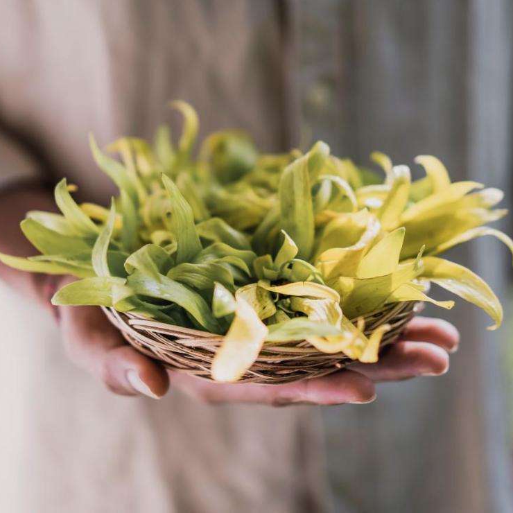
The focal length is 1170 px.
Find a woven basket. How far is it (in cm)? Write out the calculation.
Location: (271, 358)
Edge pixels: (135, 347), (396, 339)
Apparent span = √((396 − 135)² + (347 − 339)²) = 261 px
Real span ≈ 12.5 cm
Depth = focal length × real span ÷ apparent span = 1170 × 12.5 ÷ 261 = 56.0 cm
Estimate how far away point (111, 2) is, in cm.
75.5
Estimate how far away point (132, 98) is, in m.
0.777
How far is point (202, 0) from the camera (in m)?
0.755
